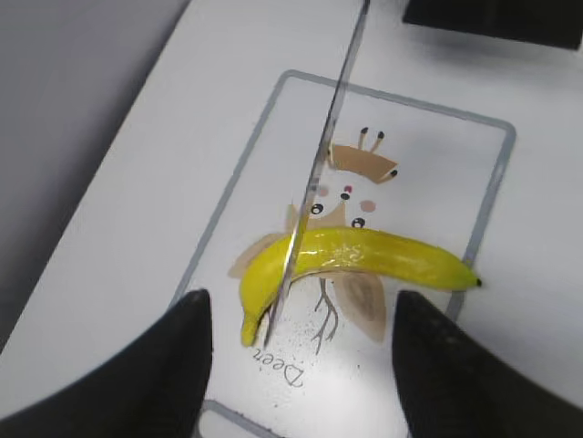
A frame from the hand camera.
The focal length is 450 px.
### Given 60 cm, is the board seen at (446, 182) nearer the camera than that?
yes

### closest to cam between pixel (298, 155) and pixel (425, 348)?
pixel (425, 348)

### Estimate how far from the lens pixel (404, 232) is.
36.4 cm

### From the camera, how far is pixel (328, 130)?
40.6 cm

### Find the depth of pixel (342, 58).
43.1 cm

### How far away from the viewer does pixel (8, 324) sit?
45.4 cm

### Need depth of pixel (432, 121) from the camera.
39.0 cm

